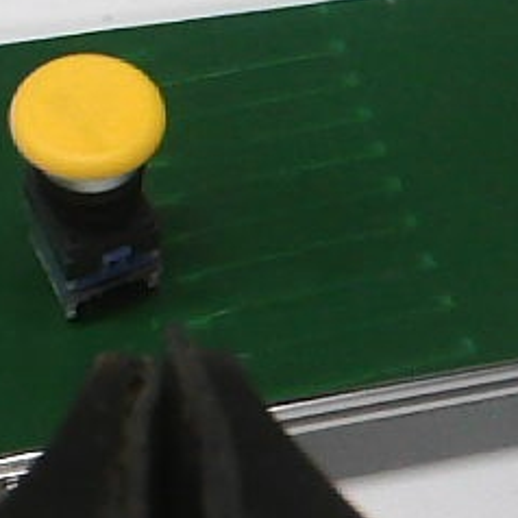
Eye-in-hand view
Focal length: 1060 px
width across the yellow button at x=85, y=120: 36 mm
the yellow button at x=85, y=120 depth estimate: 252 mm
